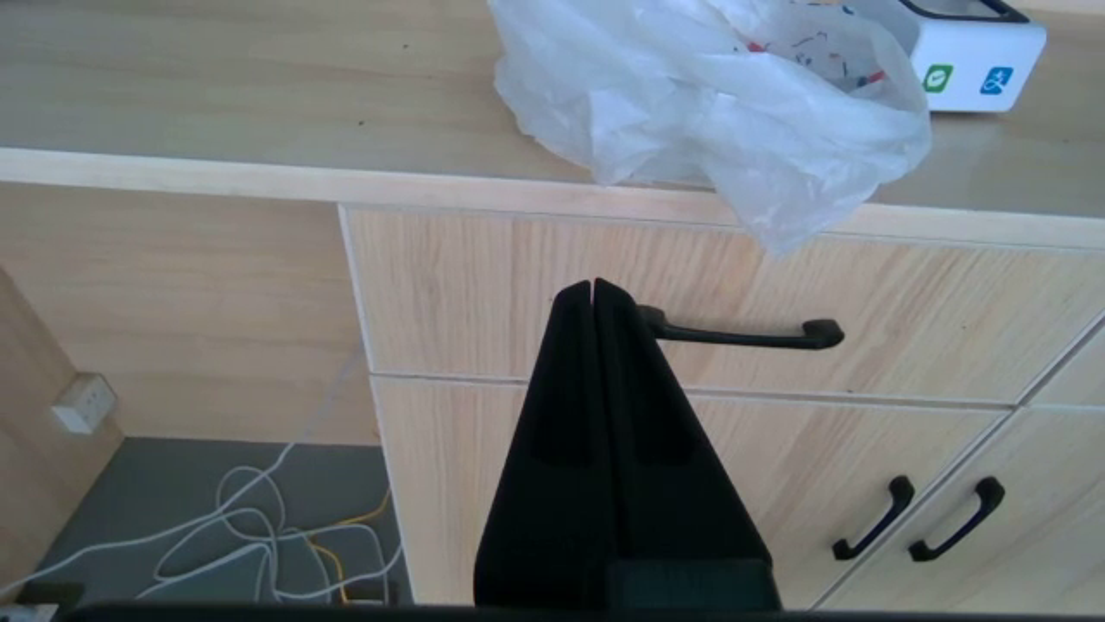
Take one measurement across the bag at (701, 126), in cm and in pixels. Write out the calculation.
Physical span ≈ 18.0 cm
Edge pixels: (520, 126), (928, 126)
Span in pixels = 928 - 520 = 408 px
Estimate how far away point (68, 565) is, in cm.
97.0
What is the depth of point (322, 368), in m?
1.033
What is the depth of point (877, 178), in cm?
19.1
